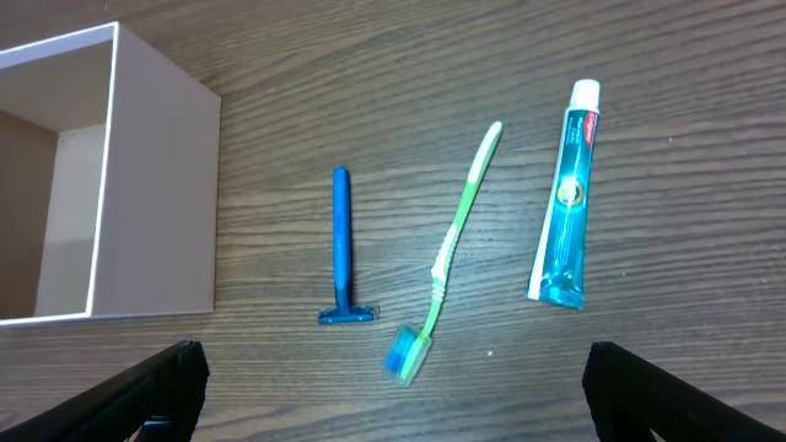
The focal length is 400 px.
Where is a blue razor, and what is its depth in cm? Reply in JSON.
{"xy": [348, 313], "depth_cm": 27.3}
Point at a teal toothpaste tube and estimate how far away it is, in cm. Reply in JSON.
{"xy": [555, 287], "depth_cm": 24.6}
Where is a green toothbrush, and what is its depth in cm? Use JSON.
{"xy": [410, 345], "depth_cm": 25.9}
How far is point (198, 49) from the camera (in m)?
0.371
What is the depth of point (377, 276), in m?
0.285
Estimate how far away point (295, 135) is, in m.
0.326
